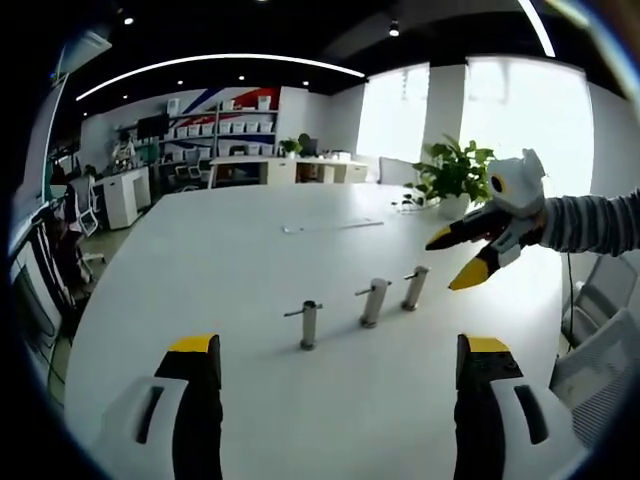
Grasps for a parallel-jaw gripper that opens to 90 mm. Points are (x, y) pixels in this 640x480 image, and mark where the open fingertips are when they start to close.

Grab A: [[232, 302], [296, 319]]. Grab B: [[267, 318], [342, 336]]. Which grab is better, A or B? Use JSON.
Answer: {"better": "B", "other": "finger_hits_object"}

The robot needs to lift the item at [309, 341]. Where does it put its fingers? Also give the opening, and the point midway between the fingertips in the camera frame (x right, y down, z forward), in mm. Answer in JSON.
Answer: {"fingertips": [[293, 310], [319, 346]], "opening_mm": 55, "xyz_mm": [-29, 84, 202]}

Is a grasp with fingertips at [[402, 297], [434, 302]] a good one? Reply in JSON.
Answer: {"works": false, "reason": "misses"}

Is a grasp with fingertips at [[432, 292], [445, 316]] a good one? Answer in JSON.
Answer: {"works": false, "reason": "misses"}

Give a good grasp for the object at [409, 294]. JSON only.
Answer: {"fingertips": [[401, 284], [431, 289]]}

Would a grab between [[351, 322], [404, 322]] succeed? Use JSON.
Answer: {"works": false, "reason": "misses"}

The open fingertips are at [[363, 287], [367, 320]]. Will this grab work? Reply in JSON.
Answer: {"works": true}

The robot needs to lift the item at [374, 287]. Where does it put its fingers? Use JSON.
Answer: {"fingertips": [[344, 302], [395, 303]]}

